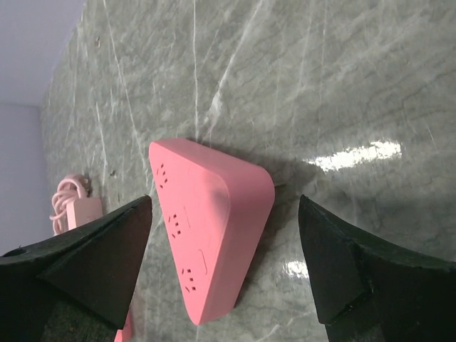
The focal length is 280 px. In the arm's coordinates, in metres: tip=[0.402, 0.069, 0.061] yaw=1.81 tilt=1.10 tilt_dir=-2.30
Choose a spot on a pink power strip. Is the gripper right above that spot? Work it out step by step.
Pink power strip: at (216, 197)
Going straight down, the gripper lands at: (223, 204)
Offset right in the image: about -0.008 m
Offset up in the image: about 0.003 m
Image right, in the arm's axes = (cos(yaw), sin(yaw)) = (cos(1.81), sin(1.81)) = (-0.237, 0.972)
Image up, in the arm's axes = (-sin(yaw), cos(yaw)) = (-0.972, -0.237)
Move = offset right * image right + offset up * image up = -0.008 * (-0.237, 0.972) + 0.003 * (-0.972, -0.237) = (-0.001, -0.008) m
New position = tip + move = (0.402, 0.069) + (-0.001, -0.008) = (0.401, 0.061) m
Length of the move = sqrt((-0.001)^2 + (-0.008)^2) = 0.008 m
Lined up (within 0.02 m)? 0.008 < 0.02, so yes
